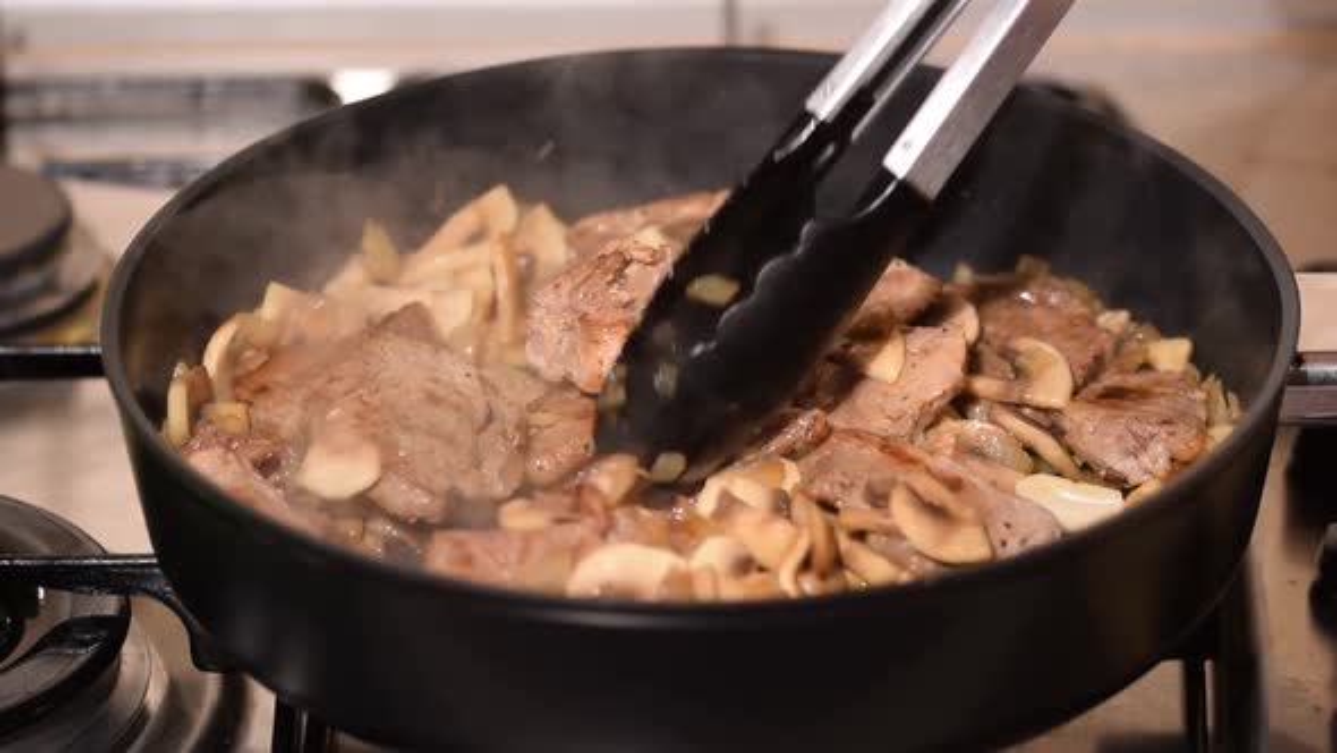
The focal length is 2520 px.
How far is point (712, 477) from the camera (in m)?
0.655
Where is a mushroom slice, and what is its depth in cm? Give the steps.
Location: (624, 572)
Edge pixels: (567, 579), (685, 565)
Size in the image = √((685 − 567)² + (579 − 565)²) = 119 px
True size ≈ 2.8 cm
Distance = focal length × true size ÷ size in the image = 2520 × 2.8 ÷ 119 = 59.3 cm
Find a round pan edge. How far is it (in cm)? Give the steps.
Location: (690, 611)
Edge pixels: (118, 402), (1279, 402)
Size in the image = 1279 − 118 = 1161 px
True size ≈ 25.1 cm
Distance = focal length × true size ÷ size in the image = 2520 × 25.1 ÷ 1161 = 54.5 cm
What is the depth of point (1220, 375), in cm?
70.8
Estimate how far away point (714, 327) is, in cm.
63.0
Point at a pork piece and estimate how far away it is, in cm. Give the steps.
Location: (404, 413)
Edge pixels: (248, 375), (522, 450)
Size in the image = √((522 − 248)² + (450 − 375)²) = 284 px
True size ≈ 7.6 cm
Distance = focal length × true size ÷ size in the image = 2520 × 7.6 ÷ 284 = 67.4 cm
